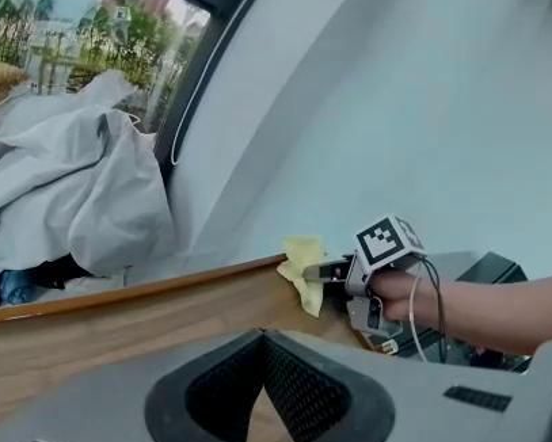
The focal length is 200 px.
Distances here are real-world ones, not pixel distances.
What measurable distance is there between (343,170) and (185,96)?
419mm

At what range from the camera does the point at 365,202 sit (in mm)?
392

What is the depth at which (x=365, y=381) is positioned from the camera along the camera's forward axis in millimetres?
53

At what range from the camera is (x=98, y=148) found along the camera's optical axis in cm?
31.5

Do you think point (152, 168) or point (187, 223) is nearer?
point (152, 168)

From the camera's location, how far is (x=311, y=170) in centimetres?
43.8

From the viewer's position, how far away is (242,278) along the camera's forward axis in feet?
0.959

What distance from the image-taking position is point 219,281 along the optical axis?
262 millimetres

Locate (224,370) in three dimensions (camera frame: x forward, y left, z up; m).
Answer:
(0.068, 0.020, -0.060)

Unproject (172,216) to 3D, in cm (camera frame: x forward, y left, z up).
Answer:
(52.4, 28.4, 1.5)

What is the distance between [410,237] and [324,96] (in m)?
0.300

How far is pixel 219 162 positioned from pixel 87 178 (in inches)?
10.11

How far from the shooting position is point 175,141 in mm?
480

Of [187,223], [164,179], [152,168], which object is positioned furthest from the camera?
[164,179]

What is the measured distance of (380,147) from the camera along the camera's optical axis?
36.2cm

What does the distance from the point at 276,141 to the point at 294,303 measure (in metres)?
0.296

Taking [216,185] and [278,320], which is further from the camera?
[216,185]

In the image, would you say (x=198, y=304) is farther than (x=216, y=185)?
No

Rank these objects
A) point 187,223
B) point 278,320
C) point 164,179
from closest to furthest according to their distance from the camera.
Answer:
point 278,320
point 187,223
point 164,179

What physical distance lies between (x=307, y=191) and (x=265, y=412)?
0.399 metres

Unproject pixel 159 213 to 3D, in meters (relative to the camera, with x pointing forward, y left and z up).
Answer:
(0.334, 0.209, 0.015)

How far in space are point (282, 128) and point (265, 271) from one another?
26.1cm

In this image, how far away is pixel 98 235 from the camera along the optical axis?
25.4cm
